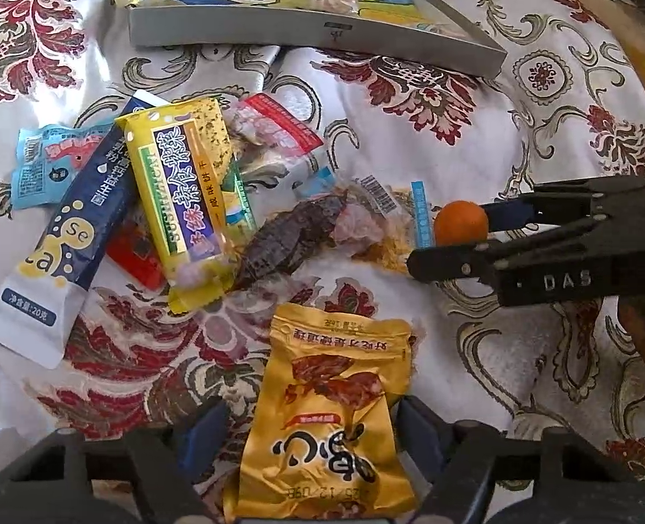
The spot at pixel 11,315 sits 13.5 cm from the camera.
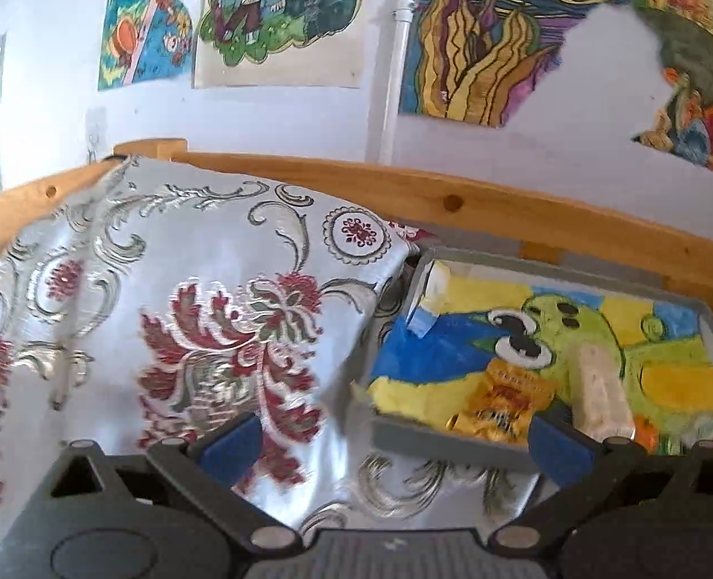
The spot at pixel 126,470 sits 7.7 cm from the camera.
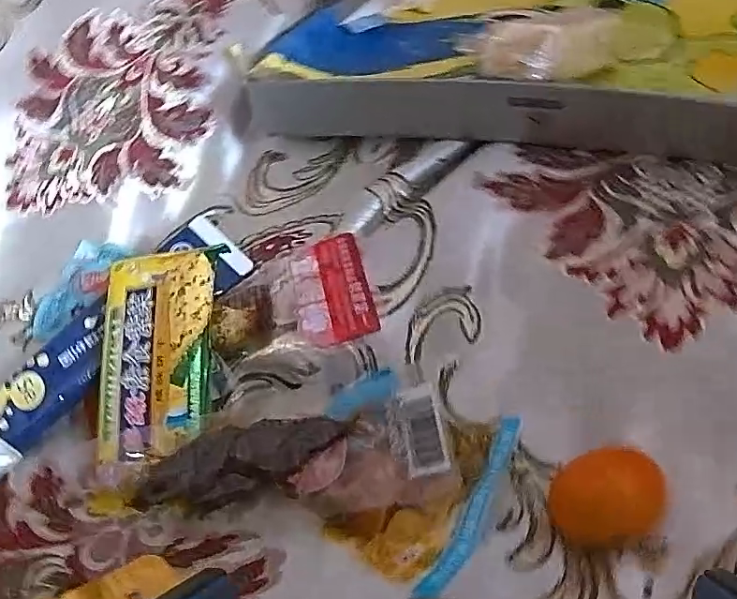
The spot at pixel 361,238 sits 31.1 cm from the camera.
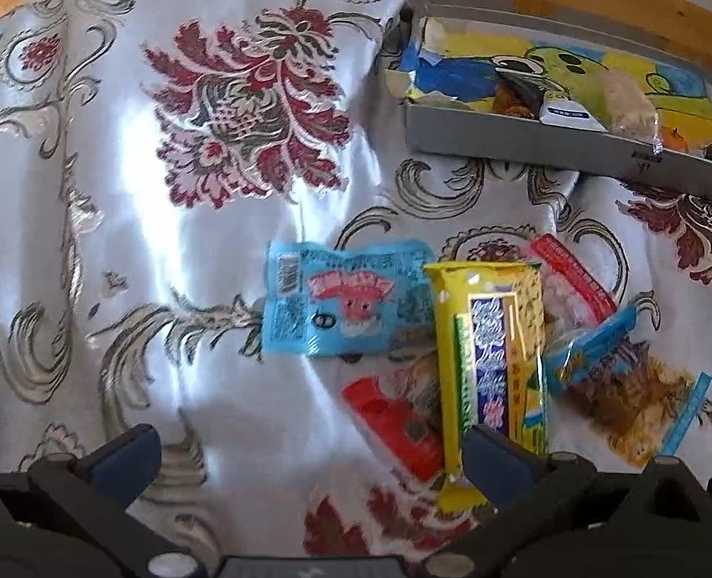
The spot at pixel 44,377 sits 18.5 cm from the camera.
